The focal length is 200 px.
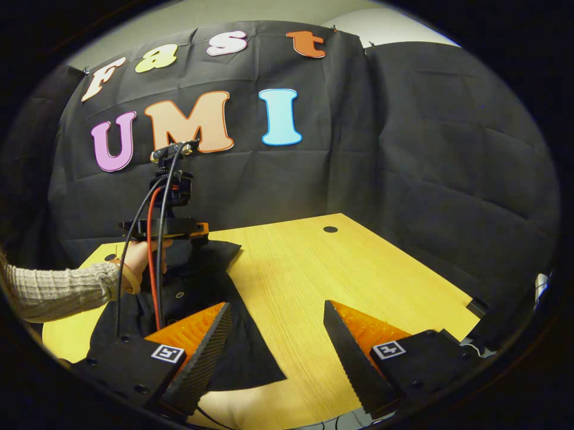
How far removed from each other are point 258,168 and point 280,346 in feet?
2.19

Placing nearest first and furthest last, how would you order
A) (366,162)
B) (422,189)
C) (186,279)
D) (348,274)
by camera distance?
(186,279) < (348,274) < (422,189) < (366,162)

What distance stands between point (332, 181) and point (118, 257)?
0.89 metres

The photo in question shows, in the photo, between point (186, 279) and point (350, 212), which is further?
point (350, 212)

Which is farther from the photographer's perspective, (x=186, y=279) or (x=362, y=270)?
(x=362, y=270)

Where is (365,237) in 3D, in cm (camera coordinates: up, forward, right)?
(-7.8, 61.2, 26.1)

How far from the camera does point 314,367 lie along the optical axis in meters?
0.19

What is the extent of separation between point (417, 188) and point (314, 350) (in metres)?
0.84

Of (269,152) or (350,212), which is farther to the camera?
(350,212)

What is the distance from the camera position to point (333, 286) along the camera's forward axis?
0.38m

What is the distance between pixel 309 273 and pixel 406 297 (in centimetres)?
23.2

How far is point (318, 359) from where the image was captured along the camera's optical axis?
0.681 feet

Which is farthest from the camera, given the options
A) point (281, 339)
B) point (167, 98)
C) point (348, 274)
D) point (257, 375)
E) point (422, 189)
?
point (422, 189)

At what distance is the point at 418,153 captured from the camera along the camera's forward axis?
69.7cm

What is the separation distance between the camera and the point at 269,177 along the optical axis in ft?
2.48

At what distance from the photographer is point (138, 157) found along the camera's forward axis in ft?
1.96

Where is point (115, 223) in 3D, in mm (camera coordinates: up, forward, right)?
(-15, 629, -761)

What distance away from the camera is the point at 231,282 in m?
0.38

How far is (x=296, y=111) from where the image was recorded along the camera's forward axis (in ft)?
2.29

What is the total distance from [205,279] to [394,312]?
39.6 cm

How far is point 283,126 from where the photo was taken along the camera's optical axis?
27.88 inches

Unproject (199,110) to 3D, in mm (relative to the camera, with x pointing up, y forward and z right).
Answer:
(471, 607, -321)

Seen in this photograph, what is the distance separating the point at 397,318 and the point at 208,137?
2.718 ft
